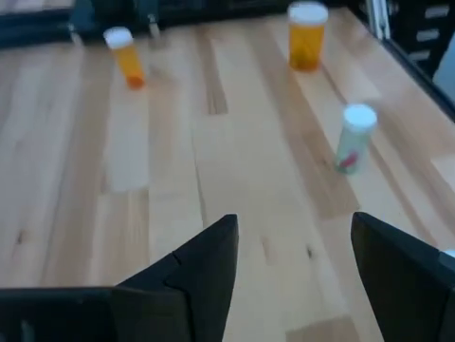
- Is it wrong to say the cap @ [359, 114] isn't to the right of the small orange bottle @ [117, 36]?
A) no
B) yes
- B
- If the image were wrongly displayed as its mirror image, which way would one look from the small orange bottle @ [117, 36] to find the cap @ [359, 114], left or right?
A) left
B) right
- A
